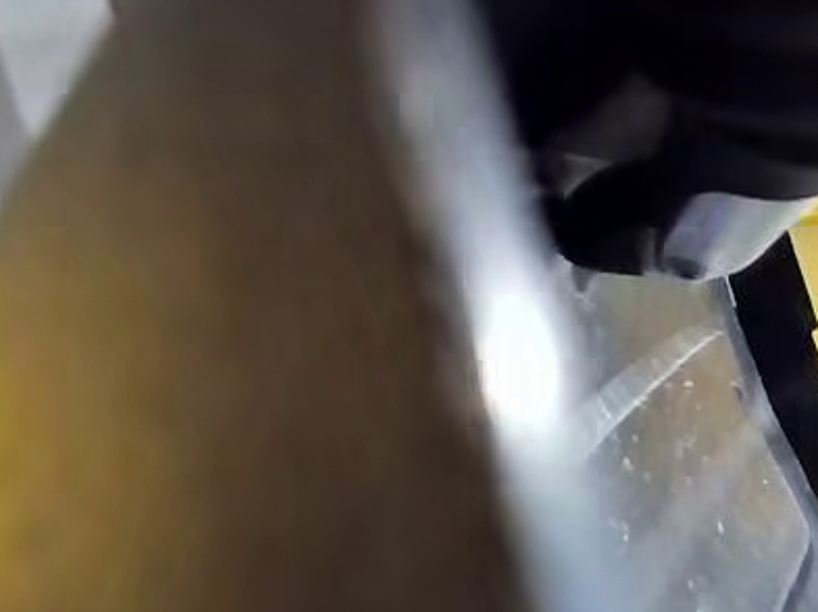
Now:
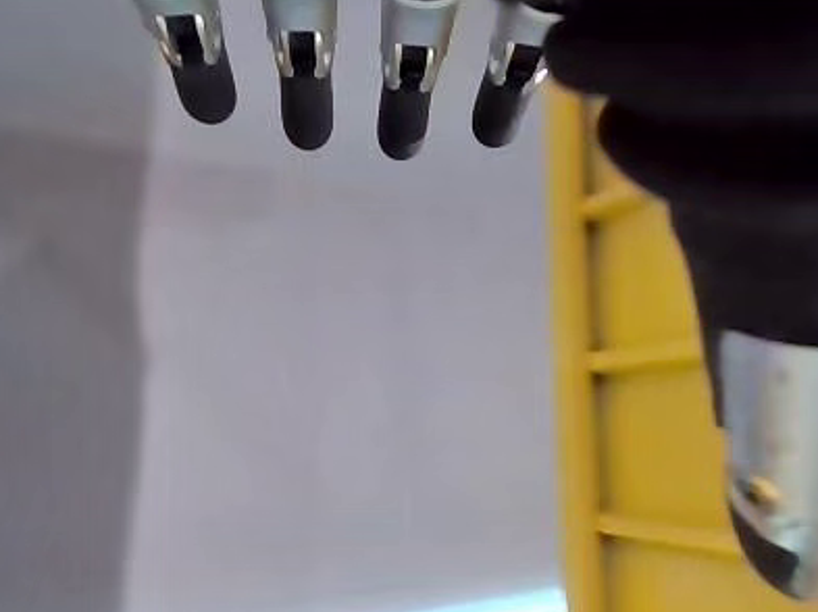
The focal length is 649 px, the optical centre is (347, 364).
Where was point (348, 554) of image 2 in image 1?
hidden
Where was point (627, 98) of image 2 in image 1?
on the gripper
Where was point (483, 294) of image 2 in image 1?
hidden
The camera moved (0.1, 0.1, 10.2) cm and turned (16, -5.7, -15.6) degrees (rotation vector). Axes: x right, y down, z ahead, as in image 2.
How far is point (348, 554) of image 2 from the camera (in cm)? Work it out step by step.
In image 1: hidden, so can't triangulate
Depth by eye ≈ 74.9 cm
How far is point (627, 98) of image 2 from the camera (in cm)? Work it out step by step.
In image 1: it moves with the camera, so can't triangulate
Depth by eye ≈ 11.1 cm
